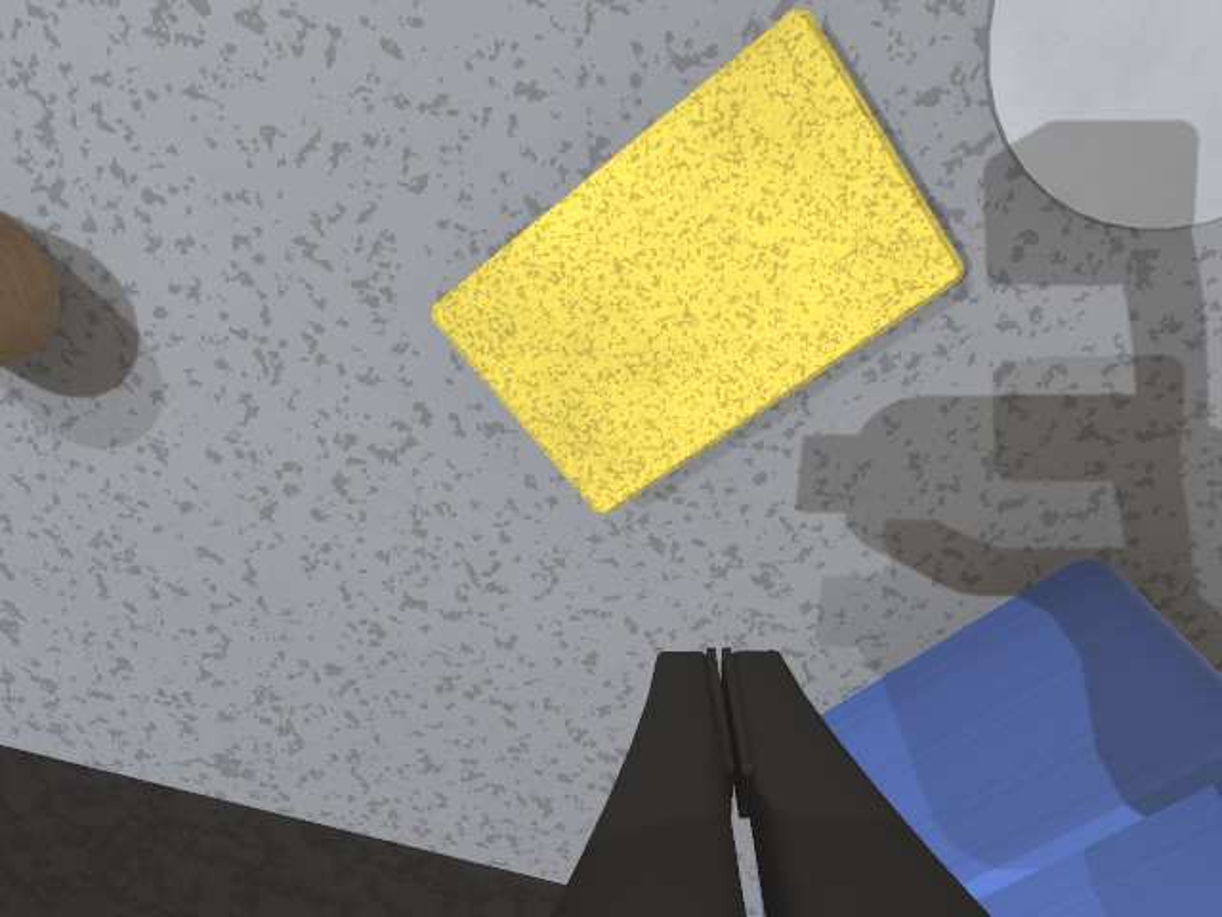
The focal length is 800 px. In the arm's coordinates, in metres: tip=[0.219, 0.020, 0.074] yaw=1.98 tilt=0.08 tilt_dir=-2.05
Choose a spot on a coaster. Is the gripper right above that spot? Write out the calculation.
Coaster: at (1112, 104)
Spot straight below the gripper: (690, 374)
Gap right in the image ≈ 0.099 m
Gap up in the image ≈ 0.060 m
Image right, in the arm's axes = (cos(yaw), sin(yaw)) = (cos(1.98), sin(1.98)) = (-0.398, 0.917)
Image up, in the arm's axes = (-sin(yaw), cos(yaw)) = (-0.917, -0.398)
Move = gap right × image right + gap up × image up = 0.099 × (-0.398, 0.917) + 0.060 × (-0.917, -0.398) = (-0.094, 0.067) m
New position = tip + move = (0.219, 0.020) + (-0.094, 0.067) = (0.125, 0.087) m
Length of the move = √((-0.094)² + 0.067²) = 0.115 m
Lined up (within 0.02 m)? 0.115 ≥ 0.02, so no
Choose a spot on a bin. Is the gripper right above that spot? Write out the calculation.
Bin: at (1056, 753)
Spot straight below the gripper: (690, 374)
Gap right in the image ≈ 0.091 m
Gap up in the image ≈ -0.089 m
Image right, in the arm's axes = (cos(yaw), sin(yaw)) = (cos(1.98), sin(1.98)) = (-0.398, 0.917)
Image up, in the arm's axes = (-sin(yaw), cos(yaw)) = (-0.917, -0.398)
Move = gap right × image right + gap up × image up = 0.091 × (-0.398, 0.917) + (-0.089) × (-0.917, -0.398) = (0.045, 0.119) m
New position = tip + move = (0.219, 0.020) + (0.045, 0.119) = (0.264, 0.139) m
Length of the move = √(0.045² + 0.119²) = 0.127 m
Lined up (within 0.02 m)? 0.127 ≥ 0.02, so no
